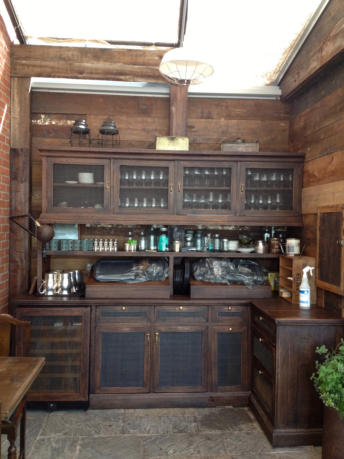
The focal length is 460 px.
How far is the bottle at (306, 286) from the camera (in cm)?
367.8
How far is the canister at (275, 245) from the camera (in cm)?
439.2
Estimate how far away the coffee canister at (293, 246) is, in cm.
418.9
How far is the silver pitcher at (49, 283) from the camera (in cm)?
421.1
